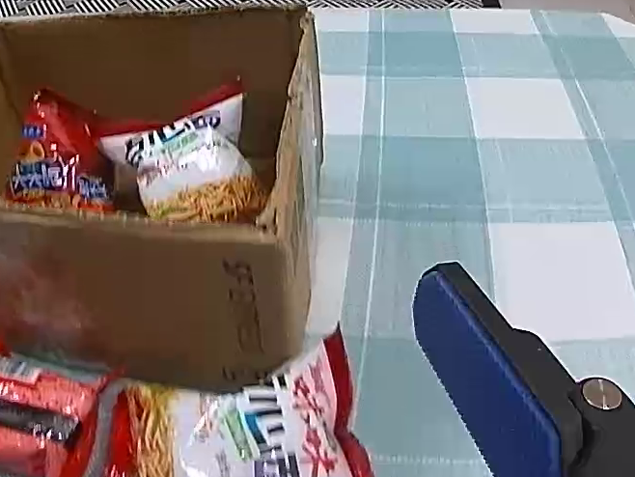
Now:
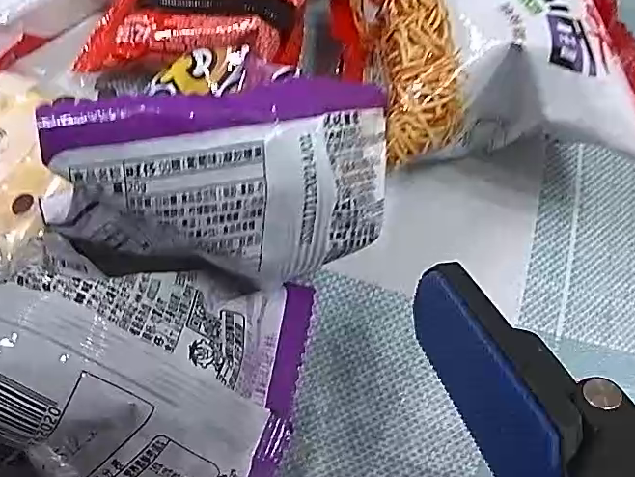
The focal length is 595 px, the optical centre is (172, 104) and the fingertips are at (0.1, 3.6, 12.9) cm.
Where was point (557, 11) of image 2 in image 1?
[267, 453]
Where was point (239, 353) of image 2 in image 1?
out of view
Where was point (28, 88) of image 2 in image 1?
out of view
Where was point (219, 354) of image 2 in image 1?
out of view
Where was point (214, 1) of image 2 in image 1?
[19, 412]
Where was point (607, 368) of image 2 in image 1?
out of view
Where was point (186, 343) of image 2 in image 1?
out of view
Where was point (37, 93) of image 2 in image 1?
out of view
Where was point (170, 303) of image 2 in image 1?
out of view
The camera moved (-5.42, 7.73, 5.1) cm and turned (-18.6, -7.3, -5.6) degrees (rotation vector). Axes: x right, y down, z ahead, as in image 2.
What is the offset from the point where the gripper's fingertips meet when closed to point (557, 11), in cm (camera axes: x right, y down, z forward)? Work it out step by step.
Match in image 1: (267, 453)
Lens distortion: too large to triangulate
Depth ≈ 12.5 cm
Right of the camera ≈ 9.7 cm
Down from the camera ≈ -2.3 cm
Offset = (right, down, depth) − fingertips = (9.7, -2.3, 12.5) − (0.1, 3.6, 12.9) = (9.6, -5.9, -0.4) cm
Between the fingers? no
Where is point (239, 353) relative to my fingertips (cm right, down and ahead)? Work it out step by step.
Match in image 1: out of view, so can't triangulate
Depth ≈ 11.8 cm
Right of the camera ≈ 1.4 cm
Down from the camera ≈ 5.3 cm
Offset = (right, down, depth) − fingertips = (1.4, 5.3, 11.8) − (0.1, 3.6, 12.9) = (1.3, 1.7, -1.1) cm
Between the fingers? maybe
